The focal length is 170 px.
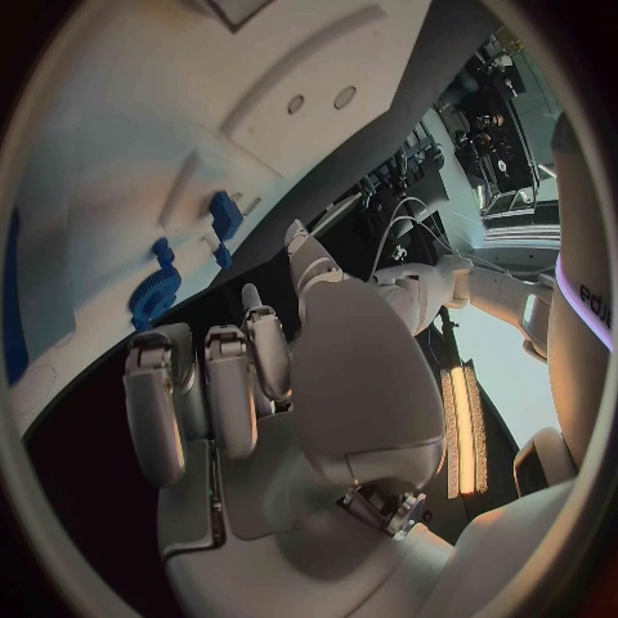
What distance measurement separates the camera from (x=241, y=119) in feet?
0.227

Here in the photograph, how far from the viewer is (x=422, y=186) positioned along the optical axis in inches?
40.29

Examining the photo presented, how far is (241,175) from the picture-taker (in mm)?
117

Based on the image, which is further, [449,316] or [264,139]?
[449,316]

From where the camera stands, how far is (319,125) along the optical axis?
0.117 metres

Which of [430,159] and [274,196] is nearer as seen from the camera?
[274,196]

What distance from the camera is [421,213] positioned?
3.660ft

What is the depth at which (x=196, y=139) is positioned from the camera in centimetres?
6.5

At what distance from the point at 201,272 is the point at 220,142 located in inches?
7.48

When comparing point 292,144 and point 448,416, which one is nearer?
point 292,144

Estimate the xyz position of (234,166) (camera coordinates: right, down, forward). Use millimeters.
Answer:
(-49, -81, 103)

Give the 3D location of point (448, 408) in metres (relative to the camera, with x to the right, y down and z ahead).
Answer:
(0.493, 0.273, 0.435)

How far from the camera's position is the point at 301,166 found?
0.561 ft

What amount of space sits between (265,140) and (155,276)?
0.137 meters

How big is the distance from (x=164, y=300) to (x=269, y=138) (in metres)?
0.155

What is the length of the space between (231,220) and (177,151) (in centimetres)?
5.2

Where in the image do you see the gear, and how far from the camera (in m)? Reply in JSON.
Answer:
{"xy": [155, 294], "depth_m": 0.134}

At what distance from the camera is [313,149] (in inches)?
5.99
